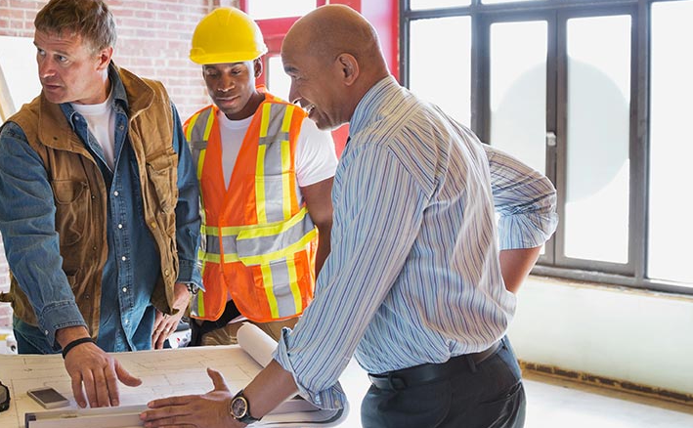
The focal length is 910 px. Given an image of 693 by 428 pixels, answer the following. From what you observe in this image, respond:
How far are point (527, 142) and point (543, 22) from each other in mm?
820

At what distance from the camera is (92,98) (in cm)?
231

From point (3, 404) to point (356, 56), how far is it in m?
0.99

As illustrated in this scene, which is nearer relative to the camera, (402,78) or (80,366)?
(80,366)

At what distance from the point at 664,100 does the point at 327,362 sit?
485 centimetres

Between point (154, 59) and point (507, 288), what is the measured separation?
18.2 ft

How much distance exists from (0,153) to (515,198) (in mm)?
1282

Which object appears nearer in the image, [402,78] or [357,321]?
[357,321]

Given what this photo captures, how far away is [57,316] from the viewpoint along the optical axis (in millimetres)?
2050

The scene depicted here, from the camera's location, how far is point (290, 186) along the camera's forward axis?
3056mm

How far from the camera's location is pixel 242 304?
3.01m

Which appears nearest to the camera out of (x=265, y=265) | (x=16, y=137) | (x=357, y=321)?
(x=357, y=321)

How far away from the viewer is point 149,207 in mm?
2387

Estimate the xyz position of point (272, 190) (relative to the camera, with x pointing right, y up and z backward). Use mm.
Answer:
(-247, 79, -3023)

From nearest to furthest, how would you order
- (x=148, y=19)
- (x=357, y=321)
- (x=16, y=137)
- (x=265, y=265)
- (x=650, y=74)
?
(x=357, y=321) → (x=16, y=137) → (x=265, y=265) → (x=650, y=74) → (x=148, y=19)

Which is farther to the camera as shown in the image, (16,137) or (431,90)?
(431,90)

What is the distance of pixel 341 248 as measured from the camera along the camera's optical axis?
177cm

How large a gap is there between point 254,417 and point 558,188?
16.0ft

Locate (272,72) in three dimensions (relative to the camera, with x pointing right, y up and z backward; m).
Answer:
(-0.63, 1.19, -7.64)

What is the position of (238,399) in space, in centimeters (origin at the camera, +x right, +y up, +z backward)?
(-21, -35, -175)

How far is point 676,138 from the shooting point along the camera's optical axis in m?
6.01

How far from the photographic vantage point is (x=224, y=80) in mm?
3089

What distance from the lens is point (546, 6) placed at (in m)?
6.32
